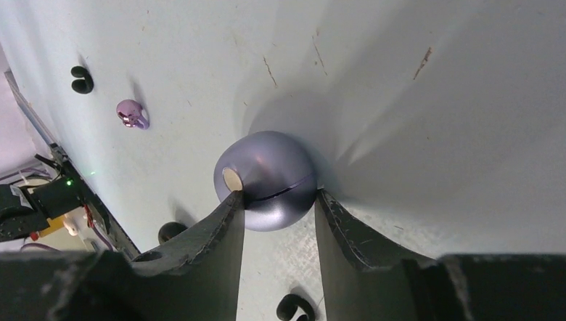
* **farther from viewpoint point column 299, row 94 vs point column 297, row 311:** point column 297, row 311
* **depth reading for point column 252, row 155:** 14.1 centimetres
* **point column 48, row 133 depth estimate:** 59.8 centimetres
* **further back: point column 56, row 297 or point column 515, row 142:** point column 515, row 142
* **point column 515, row 142 to point column 297, row 311 dist:** 17.7 centimetres
* **camera-to-point column 355, row 231 distance:** 9.2 centimetres
